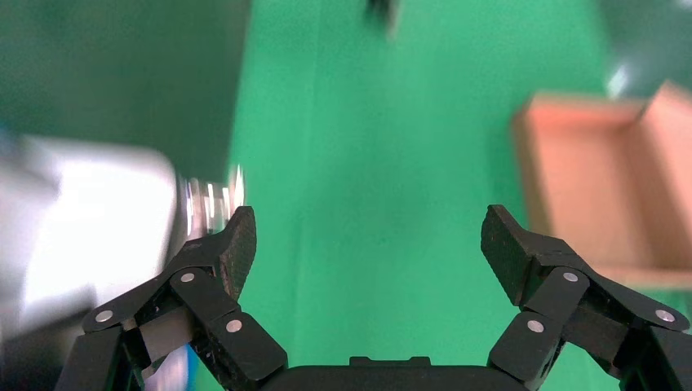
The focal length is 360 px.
How far is the spot at 211,50 from where the picture was taken?
1: 27.5 centimeters
2: 46.3 centimeters
2
What's the camera depth reading for the spot at 665,283?
1: 23.1 centimeters
2: 40.4 centimeters
2
distance camera the spot at 46,57
1: 189.1 centimeters
2: 43.4 centimeters
3: 90.6 centimeters
2
Which one is more distant from the lens: the spot at 161,81 or the spot at 246,371?
1: the spot at 246,371
2: the spot at 161,81
2
Looking at this photo, what's the depth of the spot at 277,46?
1: 22.9 centimeters
2: 99.4 centimeters
3: 47.7 centimeters
4: 207.1 centimeters
3
Distance from camera to the spot at 460,144: does it exceed 30 centimeters?
1: No
2: Yes
2
